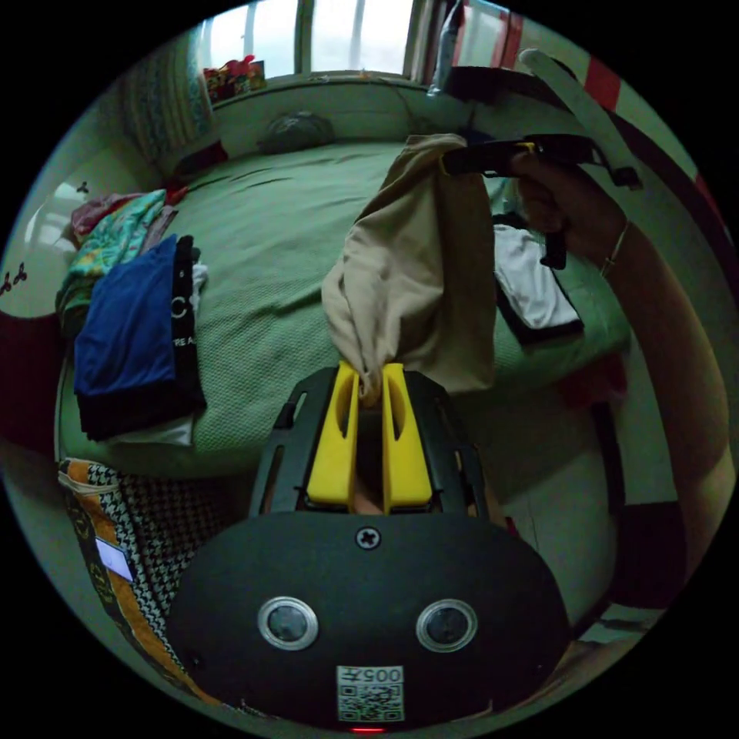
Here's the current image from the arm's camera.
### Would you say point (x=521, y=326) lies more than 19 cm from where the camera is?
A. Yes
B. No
A

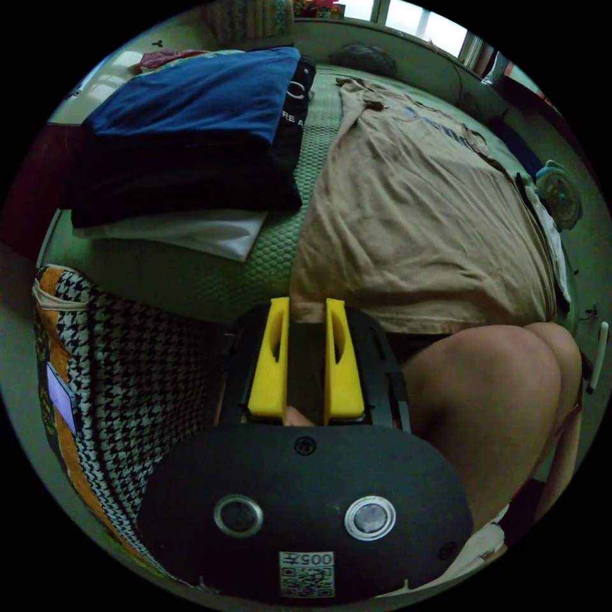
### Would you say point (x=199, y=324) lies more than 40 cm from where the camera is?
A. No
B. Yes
B

